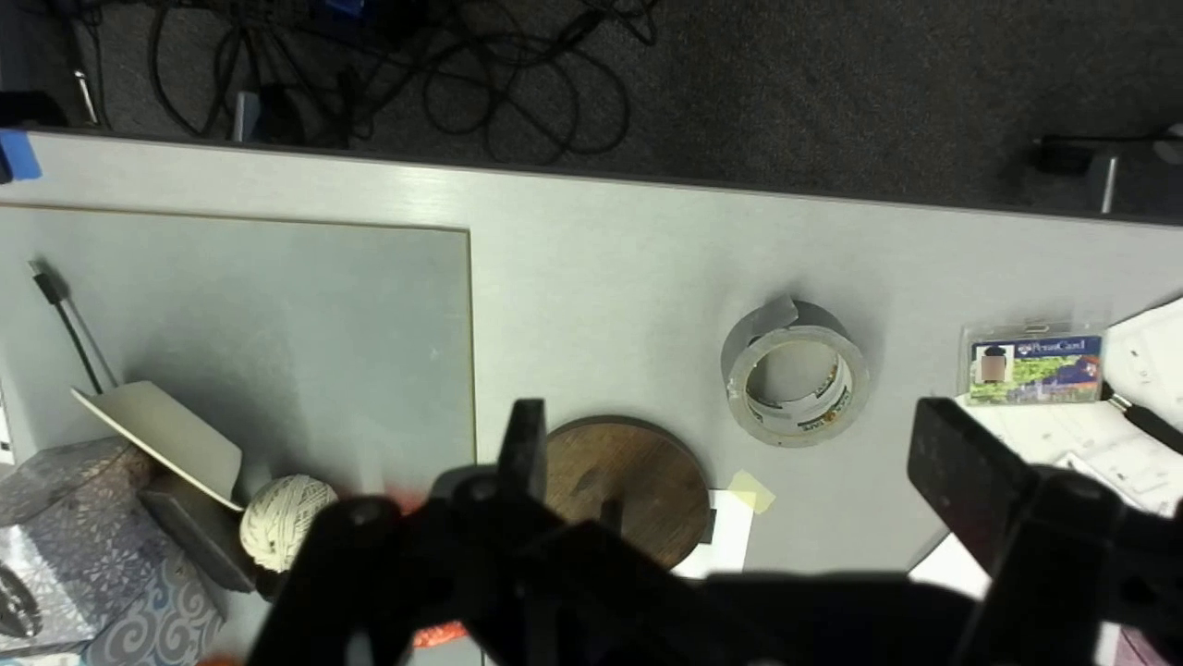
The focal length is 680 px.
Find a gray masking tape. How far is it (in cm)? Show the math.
Location: (798, 422)
Opposite edges: (766, 305), (819, 441)
Size in pixels = sqrt((819 - 766)^2 + (441 - 305)^2) = 146 px
Actual size: about 10.9 cm
Depth = focal length * actual size / size in pixels = 680 * 10.9 / 146 = 50.8 cm
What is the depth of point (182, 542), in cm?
61.0
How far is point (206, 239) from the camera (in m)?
0.538
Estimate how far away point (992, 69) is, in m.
1.155
